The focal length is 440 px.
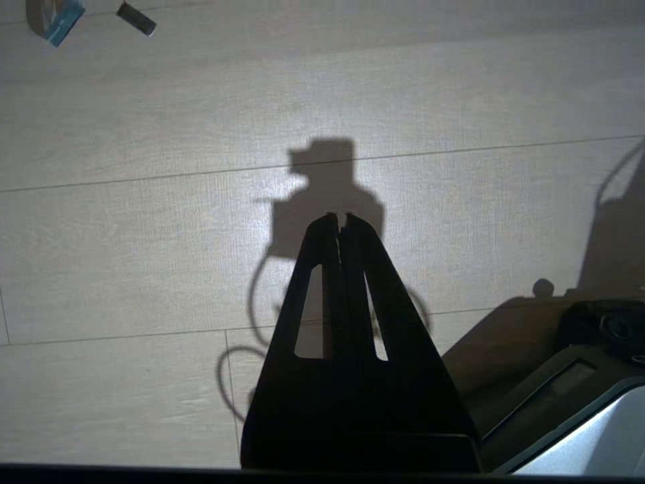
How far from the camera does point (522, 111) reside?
20.98 inches

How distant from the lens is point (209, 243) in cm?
53.9

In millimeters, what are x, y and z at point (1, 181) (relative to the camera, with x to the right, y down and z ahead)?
(-404, -77, 526)

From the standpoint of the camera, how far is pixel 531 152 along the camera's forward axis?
539 mm

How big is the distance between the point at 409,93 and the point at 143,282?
402 mm

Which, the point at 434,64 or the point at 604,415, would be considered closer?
the point at 604,415

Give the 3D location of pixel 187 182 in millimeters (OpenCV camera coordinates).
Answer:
(-167, -73, 531)

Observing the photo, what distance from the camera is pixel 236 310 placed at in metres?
0.548

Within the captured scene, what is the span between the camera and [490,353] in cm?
56.2

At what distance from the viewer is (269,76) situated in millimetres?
521

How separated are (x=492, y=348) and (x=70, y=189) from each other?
56.7 cm

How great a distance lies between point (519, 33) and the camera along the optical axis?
522 mm

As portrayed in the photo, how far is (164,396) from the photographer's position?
559 mm

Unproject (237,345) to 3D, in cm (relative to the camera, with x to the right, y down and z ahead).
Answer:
(-10.9, 13.3, 55.3)

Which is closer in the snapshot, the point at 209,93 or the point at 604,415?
the point at 604,415

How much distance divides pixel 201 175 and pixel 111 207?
12.1 centimetres

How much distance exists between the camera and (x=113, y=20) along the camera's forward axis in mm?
509

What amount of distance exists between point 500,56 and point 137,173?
45.7 cm

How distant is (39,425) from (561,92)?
2.582 feet

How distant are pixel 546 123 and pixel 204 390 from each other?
1.768 feet

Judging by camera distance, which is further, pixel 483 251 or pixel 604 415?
pixel 483 251
